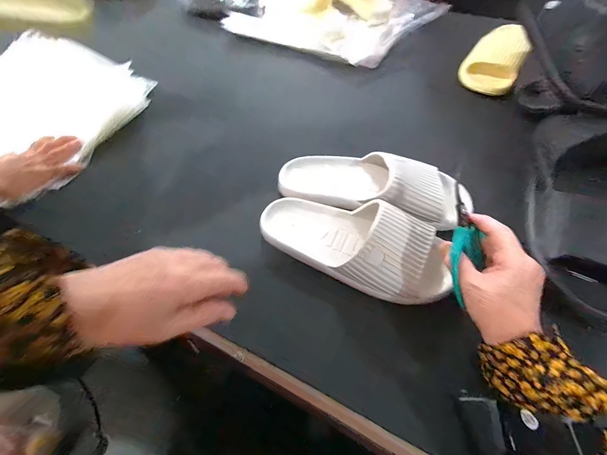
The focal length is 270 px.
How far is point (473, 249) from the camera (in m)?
0.273
